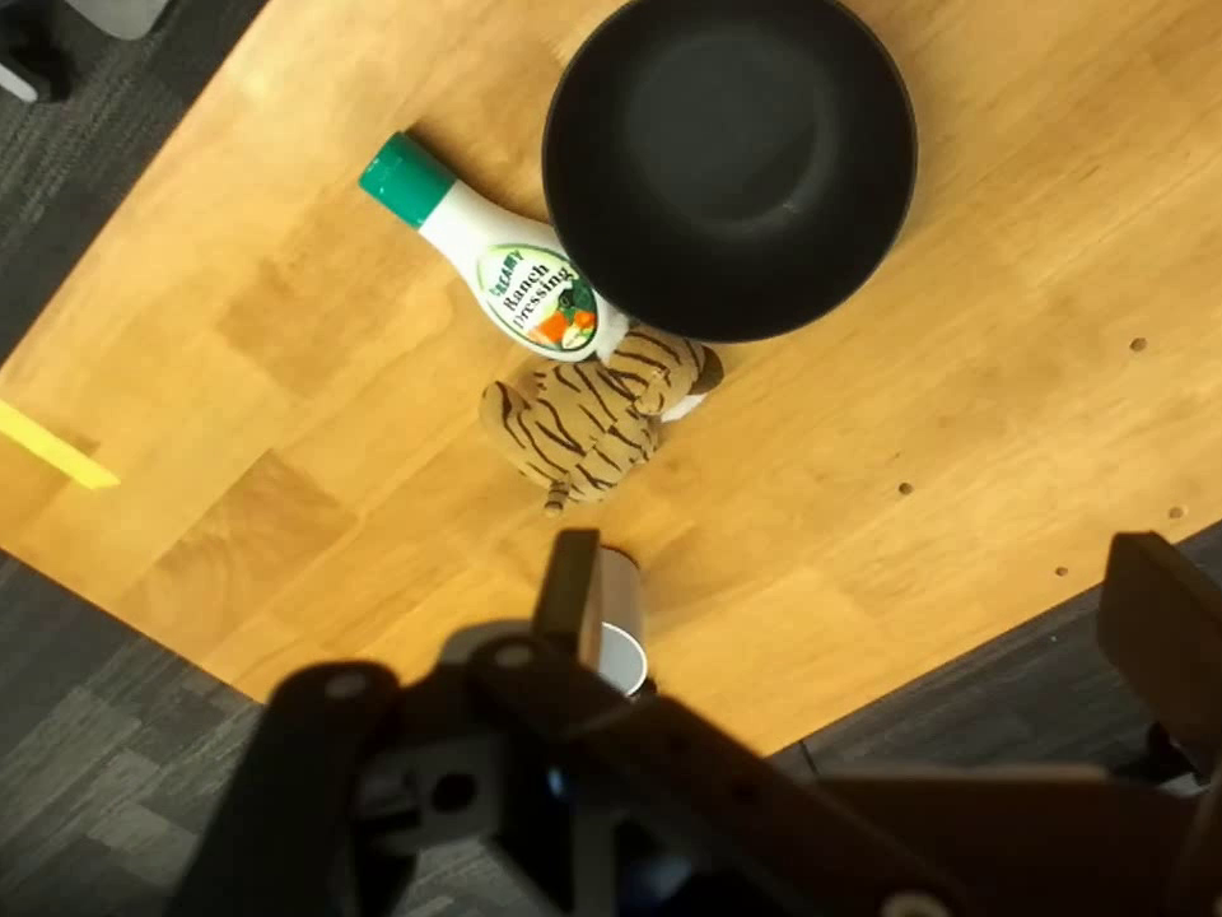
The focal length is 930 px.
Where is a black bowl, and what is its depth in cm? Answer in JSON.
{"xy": [728, 147], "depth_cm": 48.2}
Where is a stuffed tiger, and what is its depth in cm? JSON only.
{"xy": [577, 428], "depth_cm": 50.1}
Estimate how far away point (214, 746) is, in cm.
208.0
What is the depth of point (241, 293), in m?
0.552
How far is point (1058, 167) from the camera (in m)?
0.481
